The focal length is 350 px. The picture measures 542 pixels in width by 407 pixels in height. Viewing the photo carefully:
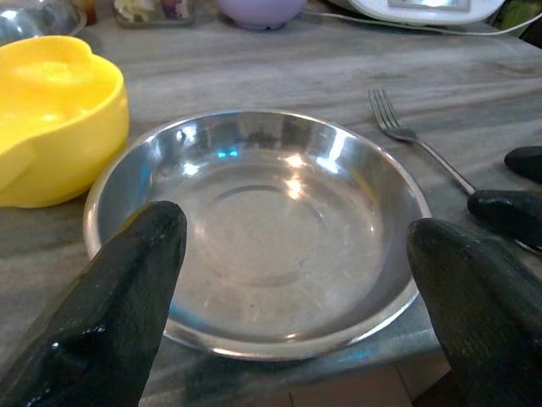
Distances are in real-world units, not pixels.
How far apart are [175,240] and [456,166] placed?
0.24 metres

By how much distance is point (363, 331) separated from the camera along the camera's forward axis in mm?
126

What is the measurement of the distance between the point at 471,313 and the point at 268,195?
151 mm

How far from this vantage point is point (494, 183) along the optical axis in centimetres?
24.9

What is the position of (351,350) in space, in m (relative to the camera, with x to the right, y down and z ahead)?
(0.036, 0.068, 0.156)

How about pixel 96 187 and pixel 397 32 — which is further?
pixel 397 32

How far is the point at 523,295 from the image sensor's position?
0.06m

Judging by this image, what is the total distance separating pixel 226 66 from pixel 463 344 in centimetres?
33.7

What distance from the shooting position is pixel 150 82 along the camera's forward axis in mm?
315

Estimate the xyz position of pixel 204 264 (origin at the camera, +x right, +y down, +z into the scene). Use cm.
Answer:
(-3.5, 3.2, 17.7)

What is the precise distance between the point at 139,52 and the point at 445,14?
398 mm

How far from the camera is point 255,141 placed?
228mm

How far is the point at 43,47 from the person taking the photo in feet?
0.72

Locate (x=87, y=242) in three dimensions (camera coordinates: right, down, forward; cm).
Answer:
(-8.0, 1.7, 14.9)

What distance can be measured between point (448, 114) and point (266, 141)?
19.4cm

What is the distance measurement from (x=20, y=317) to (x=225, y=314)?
90 millimetres

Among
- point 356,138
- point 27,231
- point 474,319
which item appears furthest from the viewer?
point 356,138

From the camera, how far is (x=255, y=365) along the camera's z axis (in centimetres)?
14.7

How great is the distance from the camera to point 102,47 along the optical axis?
361 mm

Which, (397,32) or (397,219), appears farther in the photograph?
(397,32)

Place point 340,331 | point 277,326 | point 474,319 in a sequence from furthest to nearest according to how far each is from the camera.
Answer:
point 277,326, point 340,331, point 474,319

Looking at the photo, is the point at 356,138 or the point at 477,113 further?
the point at 477,113

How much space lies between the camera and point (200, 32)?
1.358 ft
